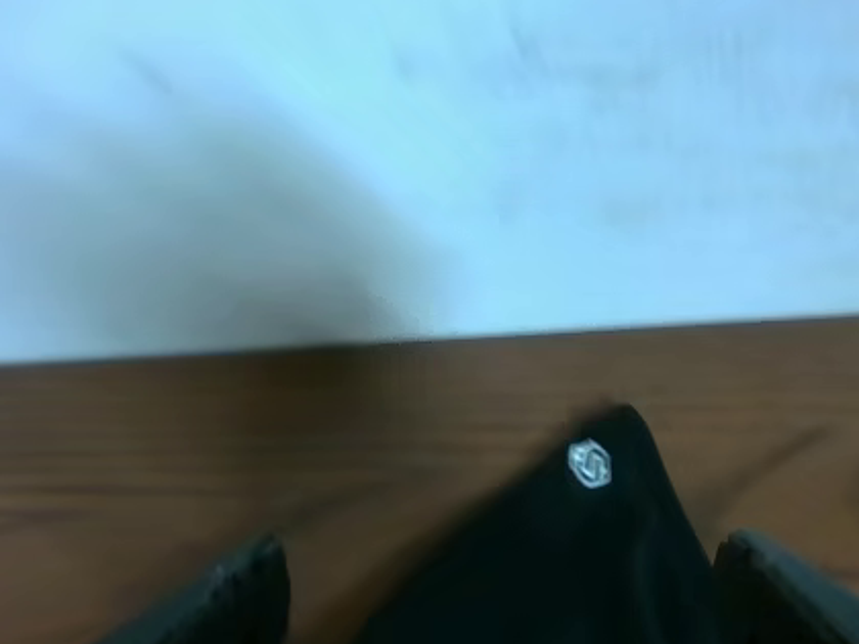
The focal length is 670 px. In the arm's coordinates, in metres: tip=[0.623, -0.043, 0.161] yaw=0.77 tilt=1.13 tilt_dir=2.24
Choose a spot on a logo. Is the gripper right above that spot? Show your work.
Logo: at (588, 454)
Where the gripper would land: below the picture
Error right in the picture ≈ 0.072 m
Error up in the picture ≈ 0.103 m
Picture right, in the arm's axes = (cos(yaw), sin(yaw)) = (cos(0.77), sin(0.77)) = (0.718, 0.696)
Picture up, in the arm's axes = (-sin(yaw), cos(yaw)) = (-0.696, 0.718)
Move = error right × picture right + error up × picture up = 0.072 × (0.718, 0.696) + 0.103 × (-0.696, 0.718) = (-0.020, 0.124) m
New position = tip + move = (0.623, -0.043) + (-0.020, 0.124) = (0.603, 0.081) m
Distance to move = √((-0.020)² + 0.124²) = 0.126 m
Lined up (within 0.02 m)? 0.126 ≥ 0.02, so no
